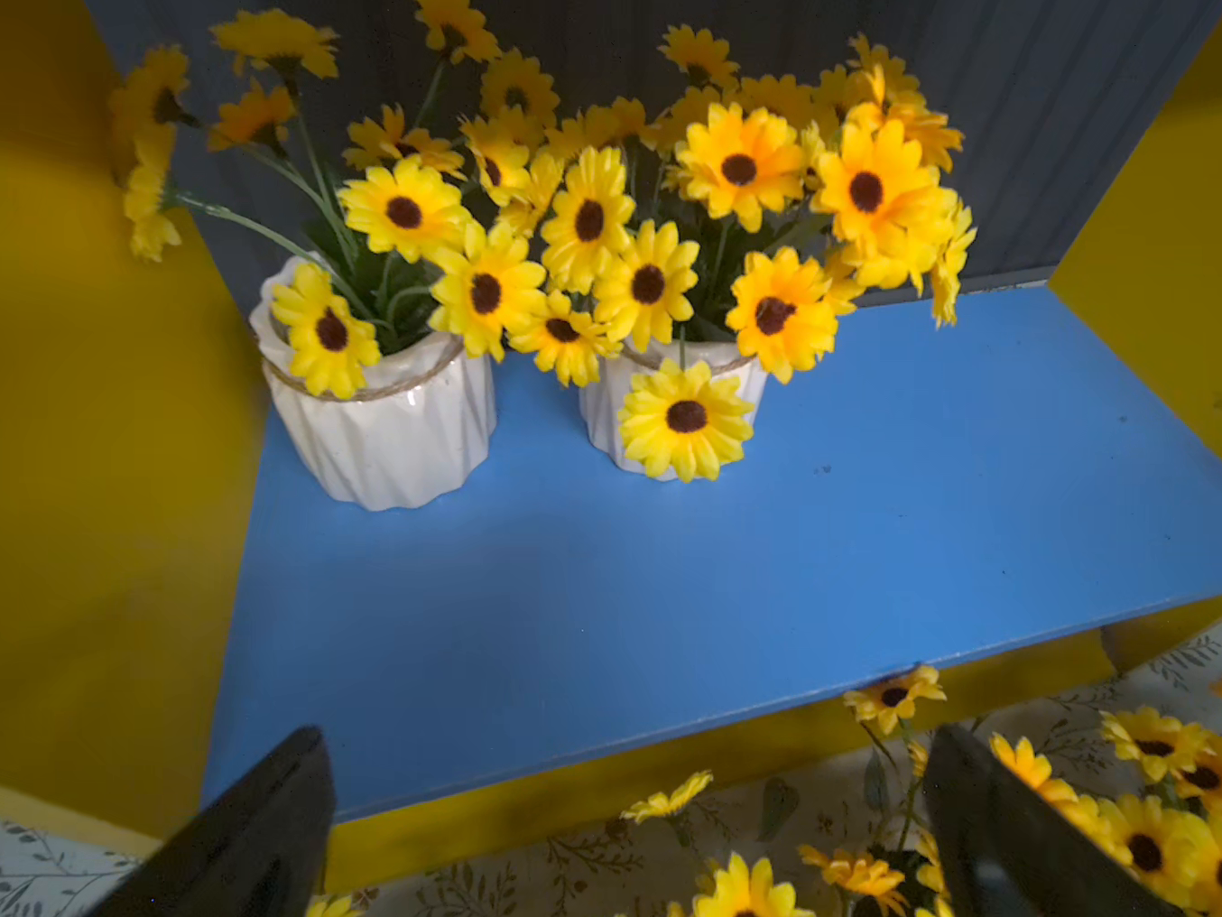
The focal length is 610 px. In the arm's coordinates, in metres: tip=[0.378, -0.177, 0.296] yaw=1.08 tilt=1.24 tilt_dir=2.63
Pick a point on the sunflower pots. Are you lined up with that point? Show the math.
Sunflower pots: at (383, 432)
Where the gripper would land, going straight down: (594, 894)
Gap right in the image ≈ -0.091 m
Gap up in the image ≈ 0.130 m
Image right, in the arm's axes = (cos(yaw), sin(yaw)) = (cos(1.08), sin(1.08)) = (0.471, 0.882)
Image up, in the arm's axes = (-sin(yaw), cos(yaw)) = (-0.882, 0.471)
Move = gap right · image right + gap up · image up = -0.091 · (0.471, 0.882) + 0.130 · (-0.882, 0.471) = (-0.158, -0.019) m
New position = tip + move = (0.378, -0.177) + (-0.158, -0.019) = (0.220, -0.196) m
Length of the move = √((-0.158)² + (-0.019)²) = 0.159 m
Lined up (within 0.02 m)? 0.159 ≥ 0.02, so no
